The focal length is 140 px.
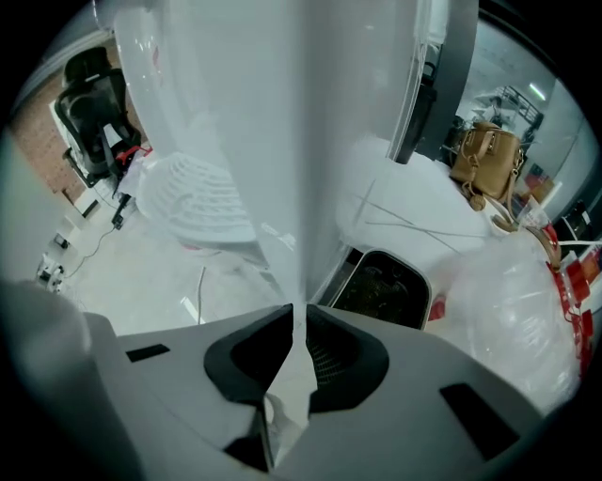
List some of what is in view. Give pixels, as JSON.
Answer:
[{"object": "cabinet door", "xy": [281, 131]}]

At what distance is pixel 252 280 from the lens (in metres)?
0.494

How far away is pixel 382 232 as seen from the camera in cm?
35.6

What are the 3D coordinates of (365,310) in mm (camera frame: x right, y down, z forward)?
(158, 179, 304)

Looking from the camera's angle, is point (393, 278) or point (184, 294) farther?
point (184, 294)

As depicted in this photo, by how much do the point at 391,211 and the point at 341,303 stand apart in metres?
0.273

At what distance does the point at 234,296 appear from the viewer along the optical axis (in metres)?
0.464

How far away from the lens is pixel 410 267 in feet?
0.974

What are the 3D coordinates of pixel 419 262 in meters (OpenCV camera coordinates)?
(0.315, 0.067, 0.305)

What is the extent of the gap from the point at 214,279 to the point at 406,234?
667 mm

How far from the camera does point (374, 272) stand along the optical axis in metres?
0.358

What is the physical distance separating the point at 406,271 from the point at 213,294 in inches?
24.95

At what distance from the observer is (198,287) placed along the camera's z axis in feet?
1.573

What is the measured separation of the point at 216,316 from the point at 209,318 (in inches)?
1.32

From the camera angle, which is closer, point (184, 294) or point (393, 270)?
point (393, 270)

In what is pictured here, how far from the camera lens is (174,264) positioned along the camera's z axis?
0.535 metres

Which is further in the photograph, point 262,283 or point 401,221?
point 262,283

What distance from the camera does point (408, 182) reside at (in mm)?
321
